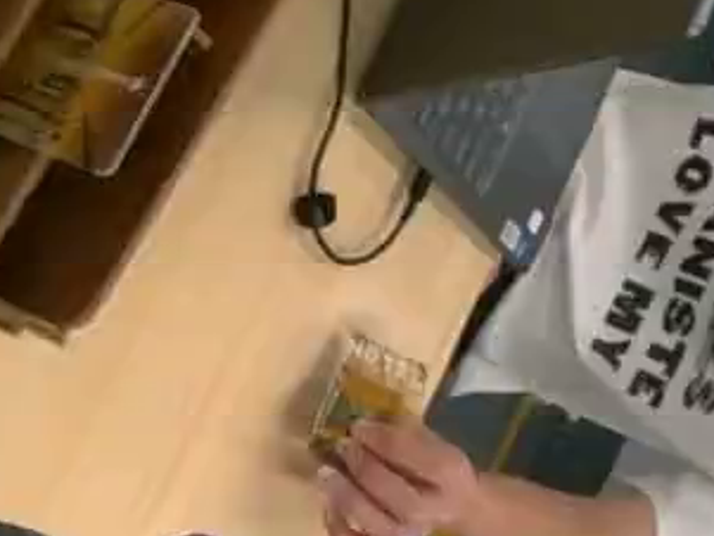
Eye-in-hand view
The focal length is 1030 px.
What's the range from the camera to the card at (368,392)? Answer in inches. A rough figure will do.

25 inches

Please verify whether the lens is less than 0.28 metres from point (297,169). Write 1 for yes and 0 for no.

0

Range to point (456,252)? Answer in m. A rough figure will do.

0.70 metres

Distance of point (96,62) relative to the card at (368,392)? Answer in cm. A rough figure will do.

39 centimetres

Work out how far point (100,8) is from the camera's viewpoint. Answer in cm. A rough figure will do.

30 centimetres

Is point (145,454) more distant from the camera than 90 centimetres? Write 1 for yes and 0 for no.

0

